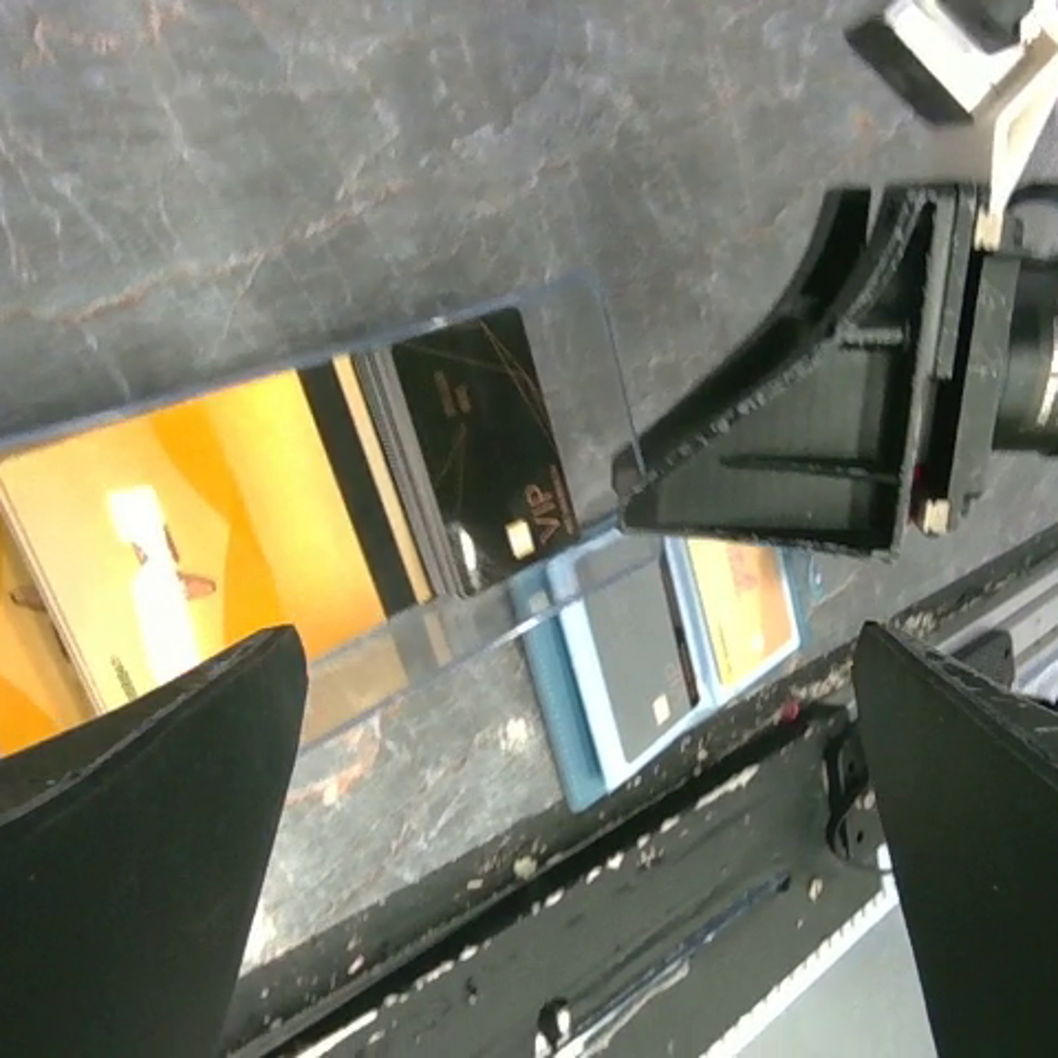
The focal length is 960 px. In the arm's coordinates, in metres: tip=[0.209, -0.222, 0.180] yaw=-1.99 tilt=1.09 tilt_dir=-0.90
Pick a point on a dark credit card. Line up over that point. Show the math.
Dark credit card: pixel (461, 369)
Going straight down, the gripper lands at: (215, 609)
Offset right in the picture ≈ 0.077 m
Offset up in the picture ≈ 0.075 m
Picture right, in the arm's axes = (cos(yaw), sin(yaw)) = (cos(-1.99), sin(-1.99)) = (-0.407, -0.913)
Picture up, in the arm's axes = (-sin(yaw), cos(yaw)) = (0.913, -0.407)
Move = offset right × picture right + offset up × picture up = 0.077 × (-0.407, -0.913) + 0.075 × (0.913, -0.407) = (0.037, -0.101) m
Goal = tip + move = (0.209, -0.222) + (0.037, -0.101) = (0.246, -0.323) m
Distance to move = √(0.037² + (-0.101)²) = 0.108 m
Already lined up (within 0.02 m)? 0.108 ≥ 0.02, so no
